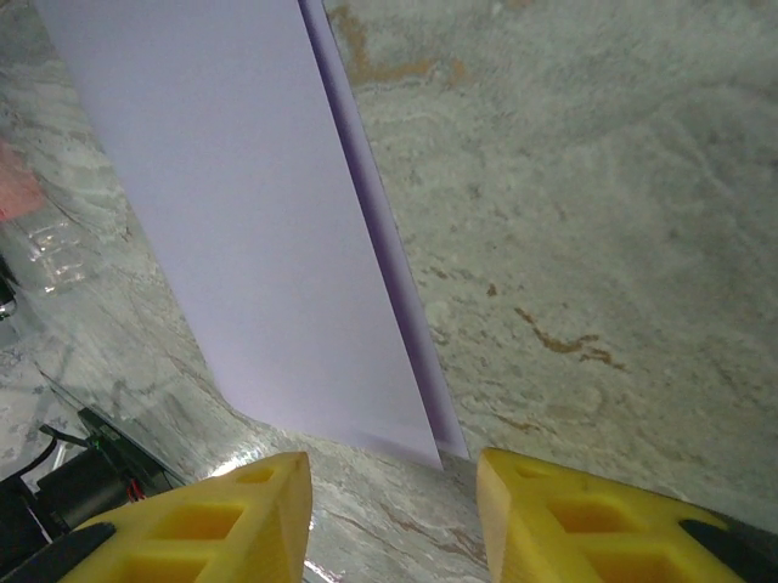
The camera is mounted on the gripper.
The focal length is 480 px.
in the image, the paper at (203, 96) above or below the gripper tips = above
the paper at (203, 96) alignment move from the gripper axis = 0.039 m left, 0.067 m up
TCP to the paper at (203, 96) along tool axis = 0.034 m
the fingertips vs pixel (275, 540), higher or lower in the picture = higher
